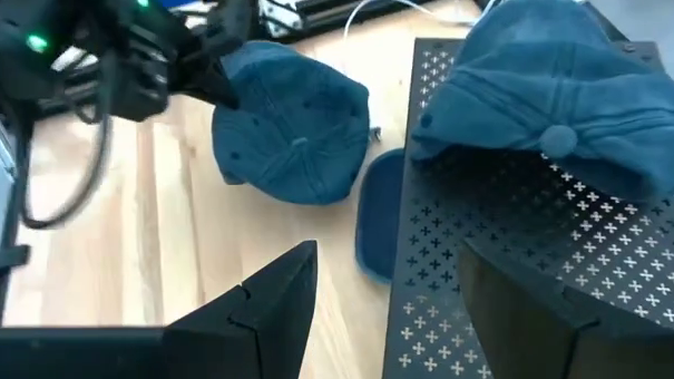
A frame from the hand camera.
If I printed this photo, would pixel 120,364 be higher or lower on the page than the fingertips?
Lower.

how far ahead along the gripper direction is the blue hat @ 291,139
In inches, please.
10.9 inches.

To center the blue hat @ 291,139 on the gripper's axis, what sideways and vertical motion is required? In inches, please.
2.9 inches to the left, then 1.0 inches down.

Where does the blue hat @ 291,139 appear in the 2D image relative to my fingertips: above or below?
Above.

